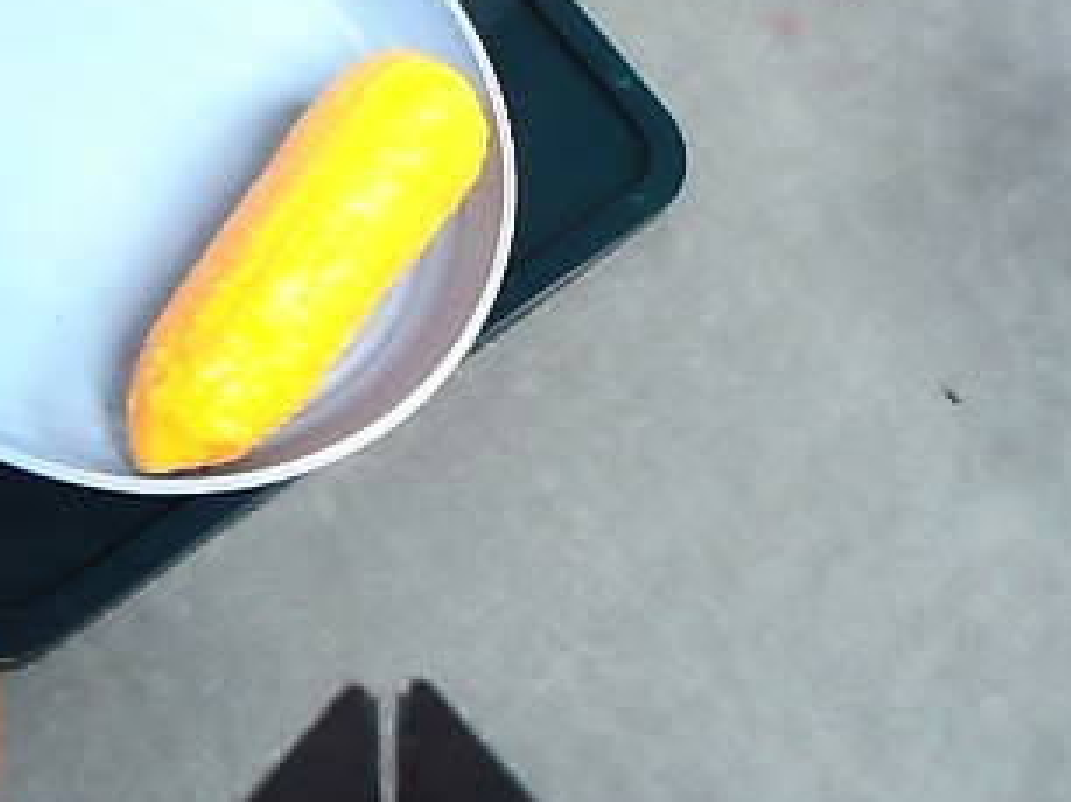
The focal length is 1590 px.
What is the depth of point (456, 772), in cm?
10.4
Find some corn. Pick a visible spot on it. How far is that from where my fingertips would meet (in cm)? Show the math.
Where the fingertips would meet: at (403, 726), depth ≈ 12.3 cm
Corn: at (376, 166), depth ≈ 39.8 cm
Ahead = object depth − fingertip depth = 39.8 − 12.3 = 27.5 cm
Right of the fingertips ≈ -0.5 cm
Down from the fingertips ≈ -7.4 cm
Distance = √(ahead² + right² + down²) = √(27.5² + (-0.5)² + (-7.4)²) = 28.5 cm
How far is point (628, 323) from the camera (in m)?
0.465
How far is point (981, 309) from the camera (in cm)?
50.7
